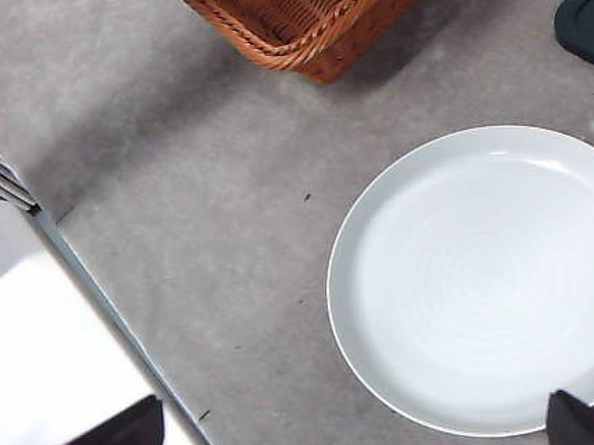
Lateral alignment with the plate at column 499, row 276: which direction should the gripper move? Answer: right
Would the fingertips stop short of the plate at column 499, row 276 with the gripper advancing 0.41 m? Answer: no
